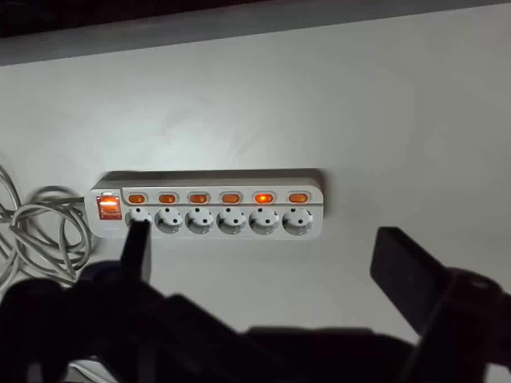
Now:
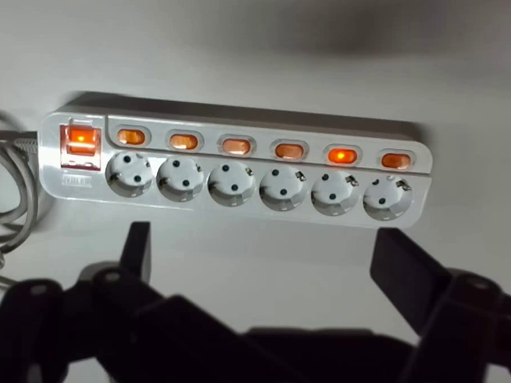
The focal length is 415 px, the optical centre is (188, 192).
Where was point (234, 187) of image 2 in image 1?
[204, 220]
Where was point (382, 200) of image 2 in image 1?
[300, 221]
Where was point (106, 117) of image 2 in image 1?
[121, 189]
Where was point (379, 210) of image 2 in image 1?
[299, 227]
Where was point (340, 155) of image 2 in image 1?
[262, 198]
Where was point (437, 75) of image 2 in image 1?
[322, 139]
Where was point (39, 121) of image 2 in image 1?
[85, 192]
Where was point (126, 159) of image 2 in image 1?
[138, 209]
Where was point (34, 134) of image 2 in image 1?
[83, 200]
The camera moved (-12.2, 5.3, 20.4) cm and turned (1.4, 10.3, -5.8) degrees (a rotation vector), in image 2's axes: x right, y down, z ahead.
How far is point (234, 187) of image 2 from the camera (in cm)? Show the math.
In image 1: (204, 220)
Lens distortion: small
Corrected for the turn = (204, 220) rotated by (-1.4, -10.3, 5.8) degrees = (126, 228)
Shift in x = 126 - 234 = -108 px
Pixels from centre = 126 - 188 = -62 px
Depth = (focal length * move right - pixels from centre * move ahead) / shift = (415 * (-12.2) - (-62) * 20.4) / (-108) = (-5063 - (-1264.8)) / (-108) = -3798.2 / (-108) = 35.2 cm
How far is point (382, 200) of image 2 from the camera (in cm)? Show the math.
In image 1: (300, 221)
Lens distortion: small
Corrected for the turn = (300, 221) rotated by (-1.4, -10.3, 5.8) degrees = (219, 237)
Shift in x = 219 - 382 = -163 px
Pixels from centre = 219 - 188 = 31 px
Depth = (focal length * move right - pixels from centre * move ahead) / shift = (415 * (-12.2) - 31 * 20.4) / (-163) = (-5063 - 632.4) / (-163) = -5695.4 / (-163) = 34.9 cm
